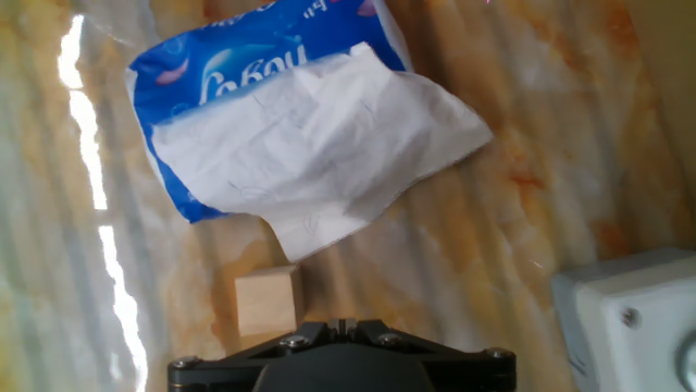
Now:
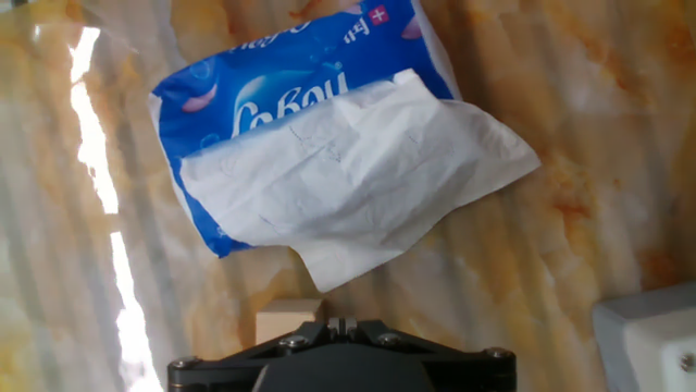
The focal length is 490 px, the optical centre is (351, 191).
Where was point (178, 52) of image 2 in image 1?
[156, 33]
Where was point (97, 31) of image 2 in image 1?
[82, 15]
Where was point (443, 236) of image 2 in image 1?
[406, 208]
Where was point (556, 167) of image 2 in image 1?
[510, 141]
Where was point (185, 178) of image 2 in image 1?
[156, 143]
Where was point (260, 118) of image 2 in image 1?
[225, 86]
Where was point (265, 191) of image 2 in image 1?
[231, 156]
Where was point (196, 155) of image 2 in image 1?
[167, 122]
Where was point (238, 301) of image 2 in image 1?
[211, 269]
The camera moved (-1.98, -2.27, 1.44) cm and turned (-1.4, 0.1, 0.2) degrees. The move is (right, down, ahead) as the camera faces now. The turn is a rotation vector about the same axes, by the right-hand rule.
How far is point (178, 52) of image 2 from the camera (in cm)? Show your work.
Match in image 1: (156, 33)
Lens distortion: small
With the camera's turn undone = (156, 33) rotated by (1.4, -0.1, -0.2) degrees = (153, 20)
Shift in y = 20 - 52 = -32 px
Pixels from centre = 20 - 191 = -171 px
Depth = (focal length * move down - pixels from centre * move ahead) / shift = (490 * (-2.27) - (-171) * 1.44) / (-32) = (-1112.3 - (-246.24)) / (-32) = -866.06 / (-32) = 27.1 cm
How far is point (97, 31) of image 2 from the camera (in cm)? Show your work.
Match in image 1: (82, 15)
Lens distortion: small
With the camera's turn undone = (82, 15) rotated by (1.4, -0.1, -0.2) degrees = (78, 2)
Shift in y = 2 - 31 = -29 px
Pixels from centre = 2 - 191 = -189 px
Depth = (focal length * move down - pixels from centre * move ahead) / shift = (490 * (-2.27) - (-189) * 1.44) / (-29) = (-1112.3 - (-272.16)) / (-29) = -840.14 / (-29) = 29.0 cm
